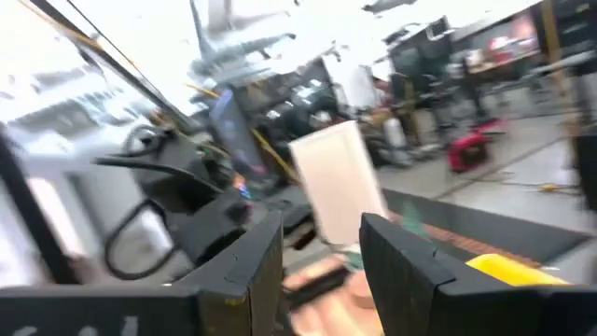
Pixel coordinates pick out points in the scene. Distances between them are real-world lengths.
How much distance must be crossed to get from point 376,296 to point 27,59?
4679 millimetres

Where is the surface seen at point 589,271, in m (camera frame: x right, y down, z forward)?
(1.554, 0.532, 1.599)

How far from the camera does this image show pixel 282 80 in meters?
5.12

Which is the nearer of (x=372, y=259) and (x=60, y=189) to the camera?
(x=372, y=259)

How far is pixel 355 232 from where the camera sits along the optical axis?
0.65 meters

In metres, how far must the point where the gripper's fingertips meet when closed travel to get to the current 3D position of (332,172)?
0.53

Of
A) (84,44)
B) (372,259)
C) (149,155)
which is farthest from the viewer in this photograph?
(84,44)

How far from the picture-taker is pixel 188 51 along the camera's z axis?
4423 millimetres

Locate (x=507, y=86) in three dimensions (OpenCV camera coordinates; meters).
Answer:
(3.344, -1.330, 4.744)

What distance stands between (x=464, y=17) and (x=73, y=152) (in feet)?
20.81

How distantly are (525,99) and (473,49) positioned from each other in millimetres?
1158

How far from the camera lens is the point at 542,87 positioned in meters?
4.49

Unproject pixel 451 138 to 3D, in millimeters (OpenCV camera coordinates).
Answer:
(2407, -498, 4691)

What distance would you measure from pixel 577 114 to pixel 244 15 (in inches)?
171.67

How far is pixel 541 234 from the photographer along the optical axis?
202.4 cm

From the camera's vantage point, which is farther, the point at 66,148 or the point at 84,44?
the point at 66,148

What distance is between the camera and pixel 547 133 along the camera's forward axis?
3.83 m

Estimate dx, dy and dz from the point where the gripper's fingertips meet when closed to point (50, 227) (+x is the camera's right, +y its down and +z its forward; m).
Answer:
(-0.520, 0.099, 0.516)

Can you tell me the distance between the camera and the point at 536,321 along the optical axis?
0.04 metres

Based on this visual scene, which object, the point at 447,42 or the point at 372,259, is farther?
the point at 447,42

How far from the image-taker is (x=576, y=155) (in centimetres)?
196.2

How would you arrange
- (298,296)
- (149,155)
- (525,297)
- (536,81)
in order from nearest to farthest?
(525,297) → (149,155) → (298,296) → (536,81)

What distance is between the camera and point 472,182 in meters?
3.27

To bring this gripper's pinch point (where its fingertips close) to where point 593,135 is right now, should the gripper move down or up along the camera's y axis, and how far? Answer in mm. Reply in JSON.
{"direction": "up", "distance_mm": 231}

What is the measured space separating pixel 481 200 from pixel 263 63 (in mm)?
3816

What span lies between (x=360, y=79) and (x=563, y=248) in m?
3.94

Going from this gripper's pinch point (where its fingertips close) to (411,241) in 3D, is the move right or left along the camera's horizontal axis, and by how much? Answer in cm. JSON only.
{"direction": "right", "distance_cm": 2.0}
